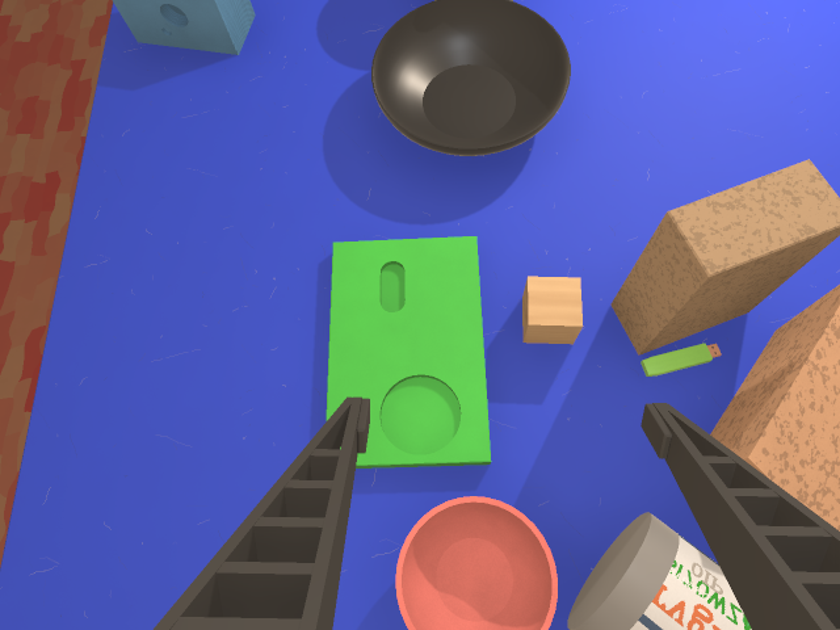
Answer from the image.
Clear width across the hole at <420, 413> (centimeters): 4.8
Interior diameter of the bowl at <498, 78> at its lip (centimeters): 13.7
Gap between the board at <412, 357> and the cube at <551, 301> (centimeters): 2.6
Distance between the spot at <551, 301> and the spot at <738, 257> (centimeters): 10.9
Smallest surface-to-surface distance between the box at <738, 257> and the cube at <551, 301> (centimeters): 2.5
